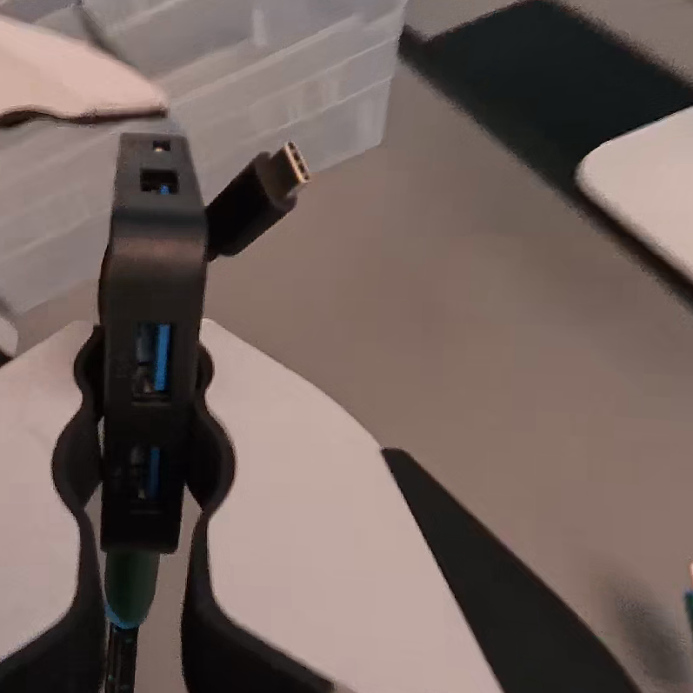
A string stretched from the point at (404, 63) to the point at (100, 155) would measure 27.0 cm.
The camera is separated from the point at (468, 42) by 55.8 cm.
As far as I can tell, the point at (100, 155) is 36.2 cm from the camera.
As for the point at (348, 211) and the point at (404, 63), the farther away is the point at (404, 63).
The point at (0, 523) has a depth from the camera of 7.4 cm.
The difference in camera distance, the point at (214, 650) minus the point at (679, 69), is -45.2 cm.
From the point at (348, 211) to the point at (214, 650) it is 40.4 cm.
